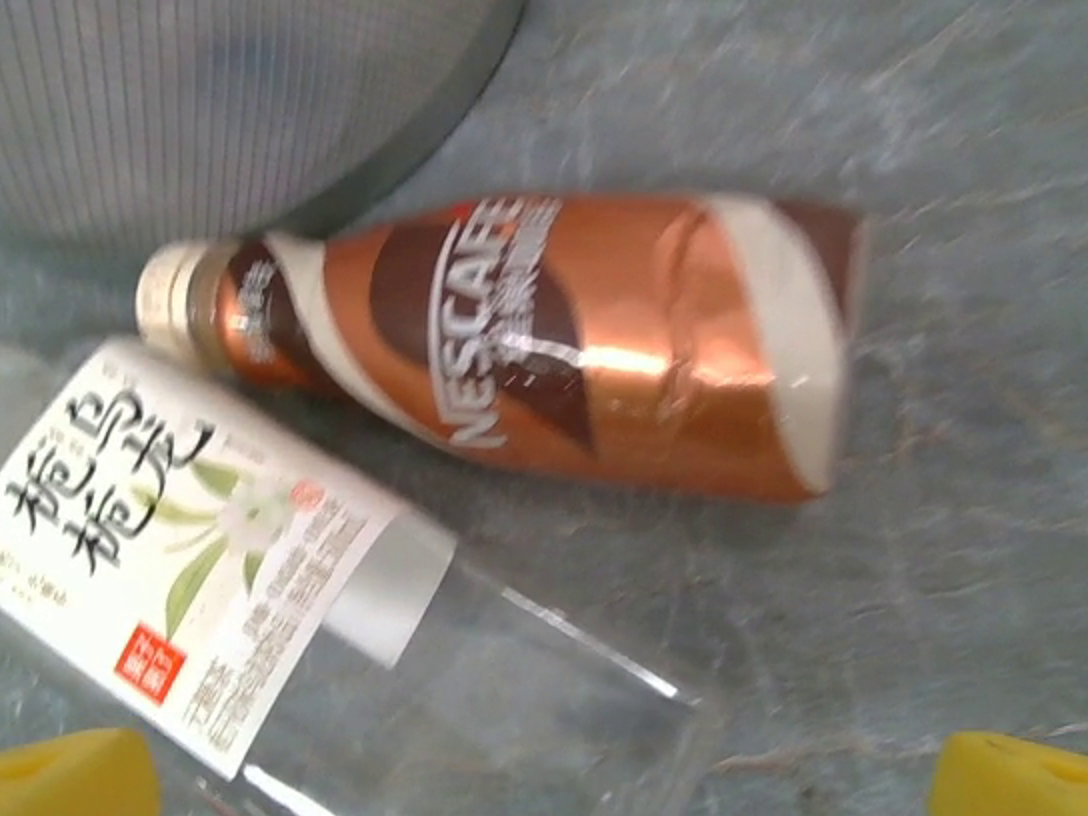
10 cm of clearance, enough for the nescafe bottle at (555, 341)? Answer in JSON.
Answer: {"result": true}
